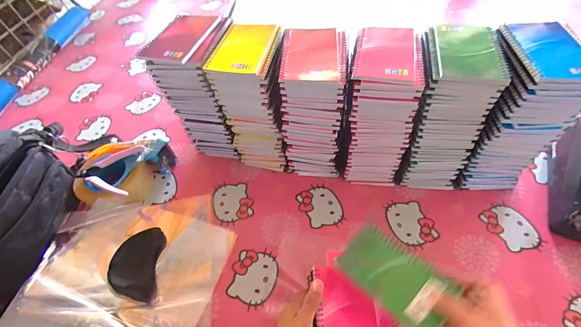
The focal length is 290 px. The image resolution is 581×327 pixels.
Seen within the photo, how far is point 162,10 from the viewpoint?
97.9 centimetres

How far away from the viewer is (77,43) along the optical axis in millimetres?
891

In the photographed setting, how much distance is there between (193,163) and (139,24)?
25.40 inches

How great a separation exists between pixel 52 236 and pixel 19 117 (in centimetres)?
45.1

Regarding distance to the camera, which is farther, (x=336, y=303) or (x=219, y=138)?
(x=219, y=138)

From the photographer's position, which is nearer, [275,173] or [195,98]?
[195,98]

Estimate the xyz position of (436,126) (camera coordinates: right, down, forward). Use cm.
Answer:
(22.0, -5.6, 43.5)

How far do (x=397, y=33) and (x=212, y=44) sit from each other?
0.289m

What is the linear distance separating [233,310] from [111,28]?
97.7cm

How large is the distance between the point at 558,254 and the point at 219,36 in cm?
64.3

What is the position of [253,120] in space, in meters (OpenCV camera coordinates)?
(-0.063, -0.074, 0.491)

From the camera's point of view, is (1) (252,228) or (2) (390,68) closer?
(2) (390,68)

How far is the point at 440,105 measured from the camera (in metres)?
0.409

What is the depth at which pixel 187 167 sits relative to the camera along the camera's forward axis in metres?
0.592

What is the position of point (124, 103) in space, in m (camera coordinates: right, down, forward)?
(-0.413, -0.148, 0.719)

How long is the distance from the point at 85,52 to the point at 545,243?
119.6cm

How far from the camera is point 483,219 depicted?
0.495 metres

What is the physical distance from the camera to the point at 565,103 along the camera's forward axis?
374 mm

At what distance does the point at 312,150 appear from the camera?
50.9 centimetres

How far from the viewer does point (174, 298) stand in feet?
1.441

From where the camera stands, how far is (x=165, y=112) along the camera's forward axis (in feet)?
2.238
